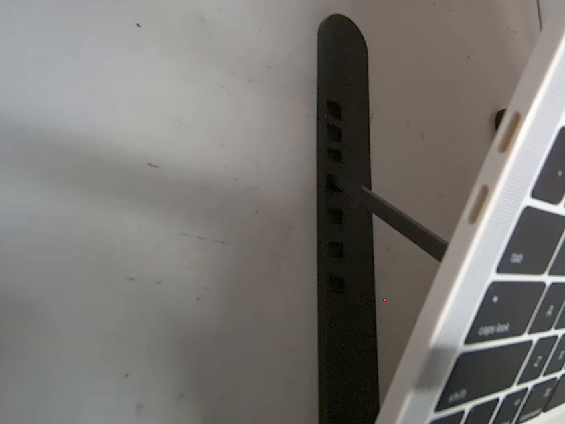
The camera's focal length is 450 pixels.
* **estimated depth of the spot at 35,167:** 0.141m.
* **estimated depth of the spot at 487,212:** 0.087m.
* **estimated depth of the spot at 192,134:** 0.168m.
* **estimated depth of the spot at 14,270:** 0.134m.
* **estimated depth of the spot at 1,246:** 0.134m.
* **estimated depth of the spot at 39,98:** 0.144m.
